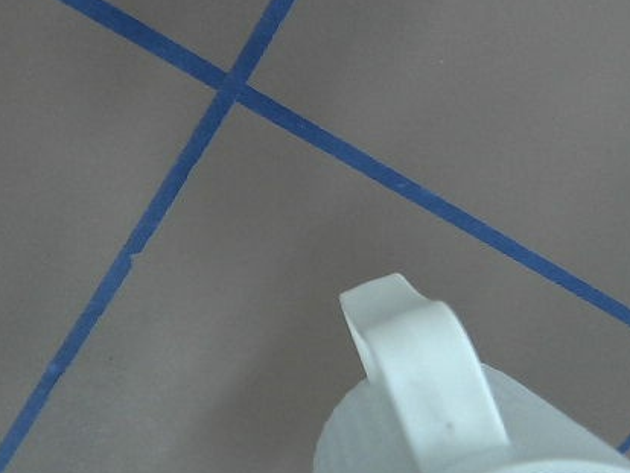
The z-distance from the camera to pixel column 335, row 231 is thirty-nine centimetres.
As for pixel column 64, row 344 and pixel column 617, row 280, the farther away is pixel column 617, row 280.
Straight-line distance, pixel column 2, row 422 to pixel column 617, row 280: thirty-eight centimetres.
Measured from the camera, pixel column 560, row 70 is thirty-eight centimetres away.
The camera depth at pixel column 495, row 49 is thirty-six centimetres.
In the real scene, pixel column 64, row 344 and pixel column 335, row 231 are separated by sixteen centimetres, point to point.
The z-distance from the camera to pixel column 113, row 362 is thirty-nine centimetres.
The range from the camera to pixel column 2, row 422 is thirty-nine centimetres.
